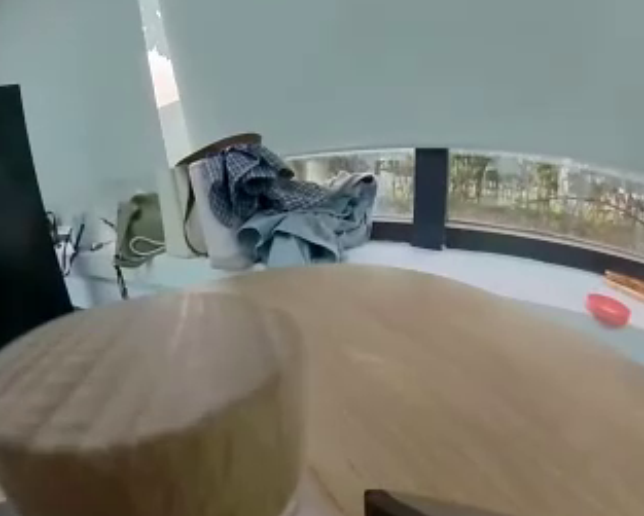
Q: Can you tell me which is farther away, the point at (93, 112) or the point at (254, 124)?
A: The point at (93, 112)
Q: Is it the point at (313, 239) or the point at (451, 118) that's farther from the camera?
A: The point at (451, 118)
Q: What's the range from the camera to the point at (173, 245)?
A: 32.2 inches
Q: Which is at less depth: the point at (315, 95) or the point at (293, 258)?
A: The point at (293, 258)
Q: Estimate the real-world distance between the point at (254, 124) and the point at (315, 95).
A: 8.2 inches
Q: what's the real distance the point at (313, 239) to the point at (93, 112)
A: 50.5 inches
